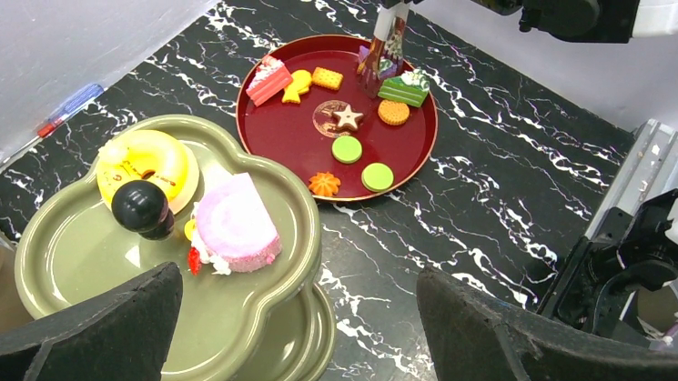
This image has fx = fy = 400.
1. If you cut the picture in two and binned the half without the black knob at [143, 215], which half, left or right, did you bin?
Right
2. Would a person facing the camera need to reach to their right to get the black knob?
Yes
